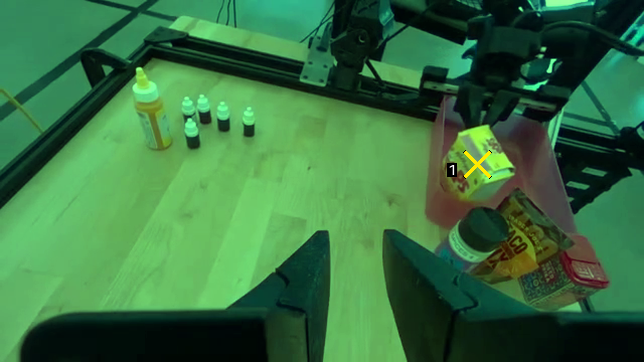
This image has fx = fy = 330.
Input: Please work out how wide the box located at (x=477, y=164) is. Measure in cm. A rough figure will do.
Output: 8
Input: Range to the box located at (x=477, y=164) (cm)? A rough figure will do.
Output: 38
